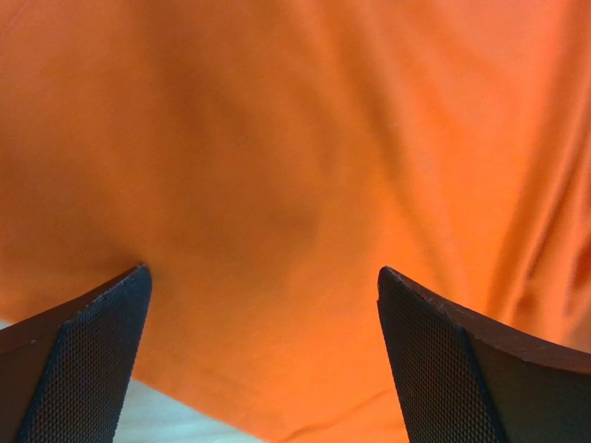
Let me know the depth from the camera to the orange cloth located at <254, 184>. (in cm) 16 cm
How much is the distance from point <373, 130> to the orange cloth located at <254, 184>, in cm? 6 cm
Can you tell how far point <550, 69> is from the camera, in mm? 211 mm
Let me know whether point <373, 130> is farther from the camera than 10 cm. Yes
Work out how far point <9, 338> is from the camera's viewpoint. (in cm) 8 cm
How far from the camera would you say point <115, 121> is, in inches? 5 in
